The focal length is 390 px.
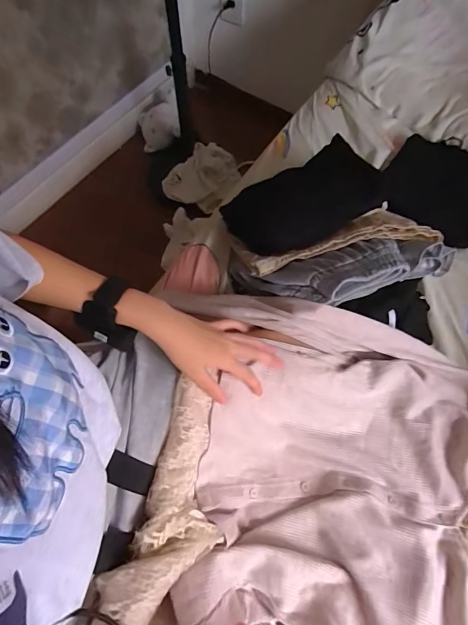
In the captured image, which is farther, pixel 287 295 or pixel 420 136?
pixel 420 136

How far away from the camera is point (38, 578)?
11.46 inches

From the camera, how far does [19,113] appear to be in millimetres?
1049

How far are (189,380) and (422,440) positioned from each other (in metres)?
0.336

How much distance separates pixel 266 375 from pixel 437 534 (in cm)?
29.8

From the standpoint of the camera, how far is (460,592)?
46.2 centimetres

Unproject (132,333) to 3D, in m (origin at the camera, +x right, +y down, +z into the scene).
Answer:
(-0.123, 0.025, 0.470)

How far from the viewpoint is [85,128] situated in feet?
3.962

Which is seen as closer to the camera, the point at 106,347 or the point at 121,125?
the point at 106,347

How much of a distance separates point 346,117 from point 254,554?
79.5 centimetres

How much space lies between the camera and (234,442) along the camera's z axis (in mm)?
500

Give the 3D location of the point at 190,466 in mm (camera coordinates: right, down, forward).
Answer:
(-49, 174, 442)

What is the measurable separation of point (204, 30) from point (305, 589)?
4.917 feet

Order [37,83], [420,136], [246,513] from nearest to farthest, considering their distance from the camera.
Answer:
1. [246,513]
2. [420,136]
3. [37,83]

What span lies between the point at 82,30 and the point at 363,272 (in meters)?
1.072

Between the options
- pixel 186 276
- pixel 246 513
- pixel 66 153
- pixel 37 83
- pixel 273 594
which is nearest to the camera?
pixel 273 594

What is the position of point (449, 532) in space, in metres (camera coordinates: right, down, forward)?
(0.275, 0.279, 0.499)

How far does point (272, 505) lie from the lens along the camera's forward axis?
51.1 centimetres

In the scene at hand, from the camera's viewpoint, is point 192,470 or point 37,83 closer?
point 192,470

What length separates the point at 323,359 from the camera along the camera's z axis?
0.519 meters

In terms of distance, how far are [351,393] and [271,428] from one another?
0.397 feet

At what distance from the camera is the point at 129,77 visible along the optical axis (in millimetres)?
1183

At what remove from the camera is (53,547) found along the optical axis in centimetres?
29.3
